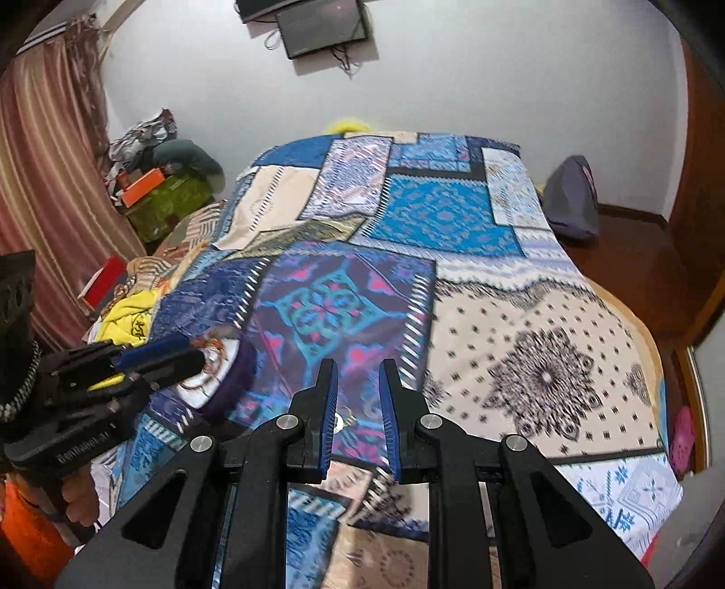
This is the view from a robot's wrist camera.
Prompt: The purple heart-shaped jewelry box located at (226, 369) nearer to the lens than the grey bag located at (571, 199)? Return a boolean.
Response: True

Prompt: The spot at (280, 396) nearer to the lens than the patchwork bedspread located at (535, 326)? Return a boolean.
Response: False

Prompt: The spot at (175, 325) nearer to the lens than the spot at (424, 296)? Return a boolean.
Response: False

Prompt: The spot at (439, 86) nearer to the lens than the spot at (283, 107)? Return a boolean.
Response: True

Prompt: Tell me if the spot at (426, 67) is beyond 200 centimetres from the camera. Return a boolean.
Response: False

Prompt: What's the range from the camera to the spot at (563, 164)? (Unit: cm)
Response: 99.4

